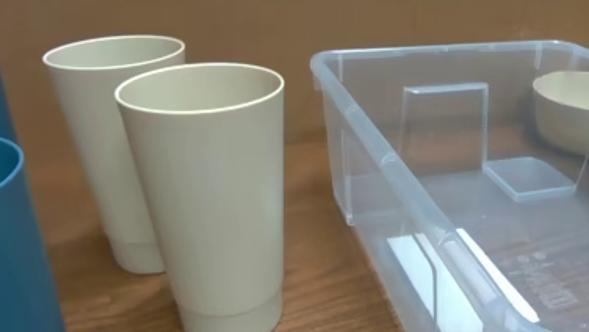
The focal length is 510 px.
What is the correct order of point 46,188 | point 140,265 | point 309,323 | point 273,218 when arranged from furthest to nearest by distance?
point 46,188
point 140,265
point 309,323
point 273,218

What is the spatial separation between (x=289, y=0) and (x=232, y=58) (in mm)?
89

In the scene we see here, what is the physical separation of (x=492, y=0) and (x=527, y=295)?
383 mm

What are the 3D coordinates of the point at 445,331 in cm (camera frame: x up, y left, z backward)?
(-8.4, -7.7, -24.7)

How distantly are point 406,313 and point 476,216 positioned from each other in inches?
6.78

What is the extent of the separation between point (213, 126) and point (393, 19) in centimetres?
39.5

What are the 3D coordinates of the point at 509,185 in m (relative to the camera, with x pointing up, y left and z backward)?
(-0.020, -0.221, -0.497)

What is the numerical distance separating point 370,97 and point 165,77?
0.747 feet

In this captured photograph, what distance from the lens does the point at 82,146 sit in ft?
1.207

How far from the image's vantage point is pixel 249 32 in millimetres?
577

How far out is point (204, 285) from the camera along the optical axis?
310 mm

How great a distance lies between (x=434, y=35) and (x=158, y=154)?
1.426 feet

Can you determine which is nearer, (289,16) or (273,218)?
(273,218)

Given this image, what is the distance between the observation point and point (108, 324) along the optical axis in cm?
36.7

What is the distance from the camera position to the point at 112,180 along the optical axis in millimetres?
372

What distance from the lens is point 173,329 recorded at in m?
0.357

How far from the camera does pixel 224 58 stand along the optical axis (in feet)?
1.925

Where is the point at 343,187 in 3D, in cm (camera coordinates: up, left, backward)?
(-1.9, -4.4, -44.4)

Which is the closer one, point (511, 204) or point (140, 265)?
point (140, 265)

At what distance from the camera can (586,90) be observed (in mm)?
475

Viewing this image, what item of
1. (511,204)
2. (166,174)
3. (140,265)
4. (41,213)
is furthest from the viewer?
(41,213)

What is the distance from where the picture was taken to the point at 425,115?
0.505 metres

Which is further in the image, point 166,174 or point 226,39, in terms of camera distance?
point 226,39
